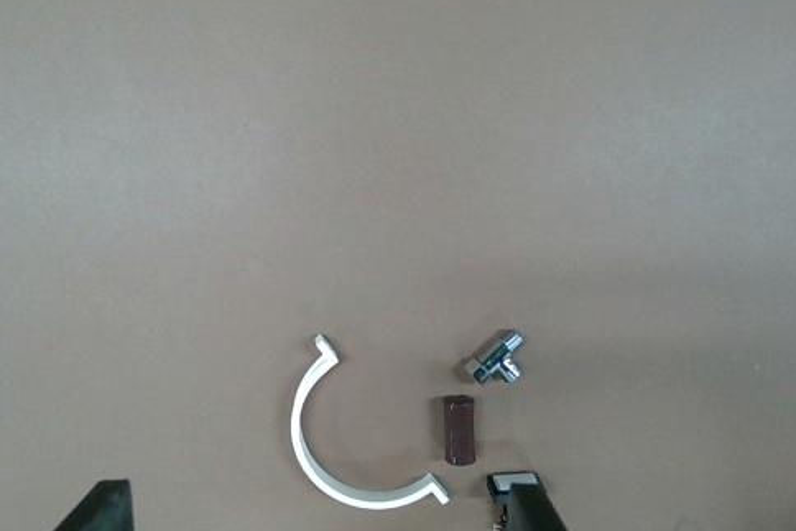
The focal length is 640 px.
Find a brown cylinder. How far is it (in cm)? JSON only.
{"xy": [459, 406], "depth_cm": 59.5}
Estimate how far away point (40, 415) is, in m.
0.604
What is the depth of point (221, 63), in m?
0.575
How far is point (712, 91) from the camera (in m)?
0.594
